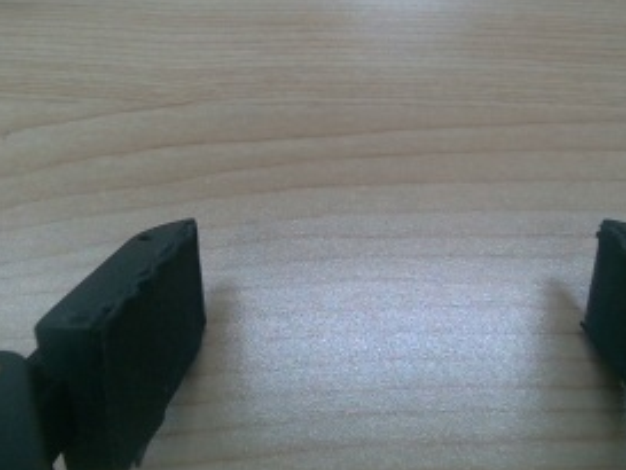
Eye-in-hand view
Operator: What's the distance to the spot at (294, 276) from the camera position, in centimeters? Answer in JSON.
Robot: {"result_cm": 11.4}
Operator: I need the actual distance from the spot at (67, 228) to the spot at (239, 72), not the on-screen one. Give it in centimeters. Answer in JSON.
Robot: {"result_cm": 6.1}
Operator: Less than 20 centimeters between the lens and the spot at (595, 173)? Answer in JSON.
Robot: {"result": true}
